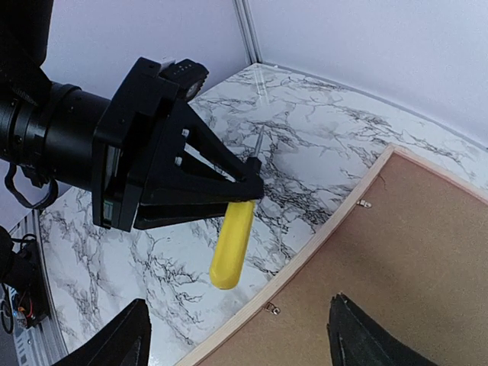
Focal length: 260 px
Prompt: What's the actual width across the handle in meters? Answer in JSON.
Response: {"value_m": 0.017}

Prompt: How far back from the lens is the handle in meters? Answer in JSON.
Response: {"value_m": 0.135}

